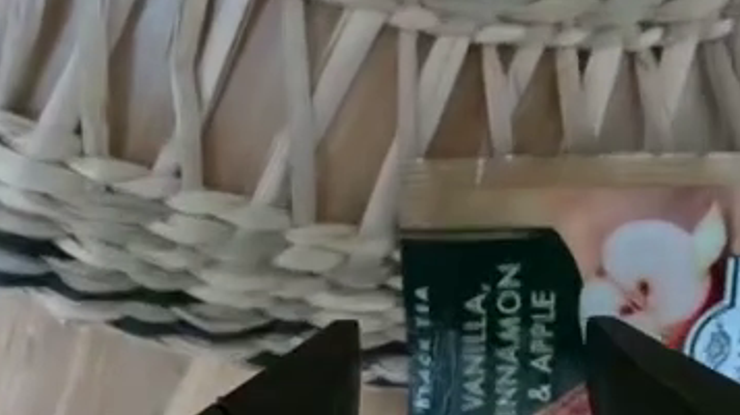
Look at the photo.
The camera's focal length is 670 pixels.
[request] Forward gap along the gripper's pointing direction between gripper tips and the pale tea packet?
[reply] 0.005m.
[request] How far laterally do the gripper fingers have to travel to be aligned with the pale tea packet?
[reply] Right by 0.034m.
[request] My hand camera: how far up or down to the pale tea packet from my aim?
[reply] Up by 0.017m.
